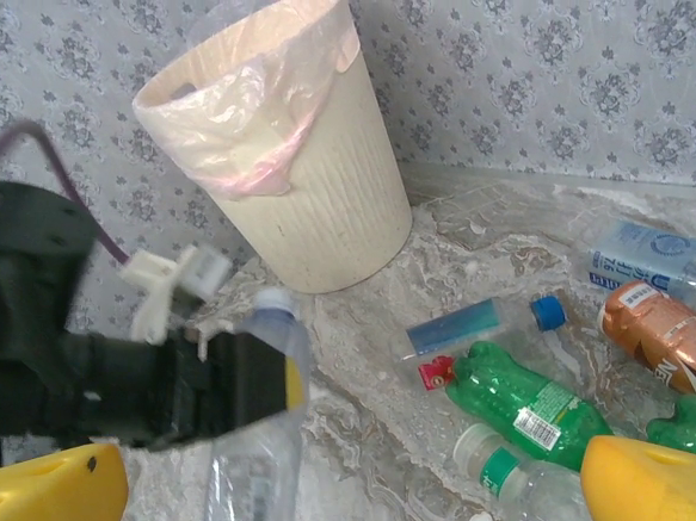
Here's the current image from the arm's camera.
<question>In the camera view, which way is the bin at pixel (301, 180) from the blue cap at pixel (548, 314): left or right?</question>
<answer>left</answer>
<question>Would the gripper's fingertips be past the blue cap at pixel (548, 314) after a 400 millimeters push forward? True or false?</question>
<answer>true</answer>
<question>To land on the blue cap at pixel (548, 314), should the bin at pixel (301, 180) move up or down on screen?</question>
<answer>down</answer>
<question>Would moving the gripper ahead by 200 millimeters leave its fingertips short of the bin at pixel (301, 180)? True or false?</question>
<answer>true</answer>
